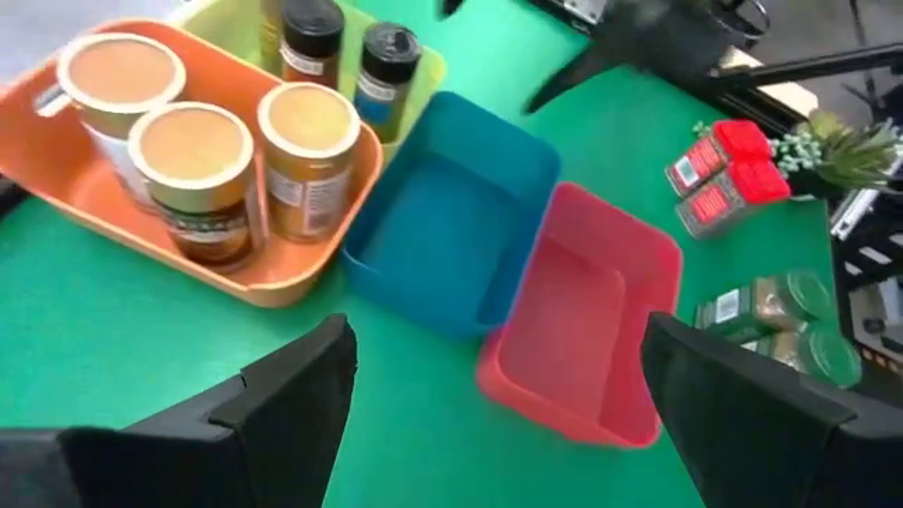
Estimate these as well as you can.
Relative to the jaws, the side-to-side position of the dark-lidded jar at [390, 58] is 59 mm to the left.
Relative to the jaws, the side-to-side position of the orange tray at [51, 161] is 276 mm to the left.
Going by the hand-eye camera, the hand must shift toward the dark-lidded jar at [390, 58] up.
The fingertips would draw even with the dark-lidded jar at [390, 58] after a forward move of 266 mm.
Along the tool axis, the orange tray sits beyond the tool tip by 203 mm.
